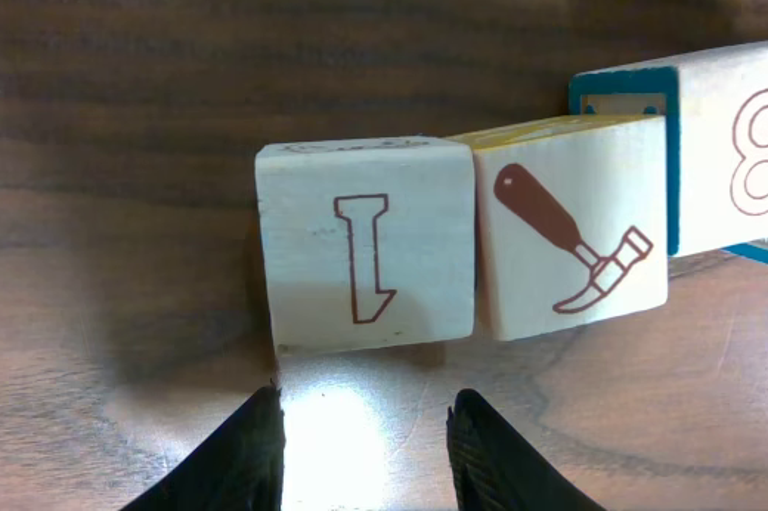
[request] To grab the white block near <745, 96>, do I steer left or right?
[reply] The white block near <745, 96> is positioned to the gripper's right.
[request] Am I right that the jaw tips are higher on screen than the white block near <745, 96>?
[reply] No.
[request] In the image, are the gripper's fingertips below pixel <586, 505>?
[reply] No.
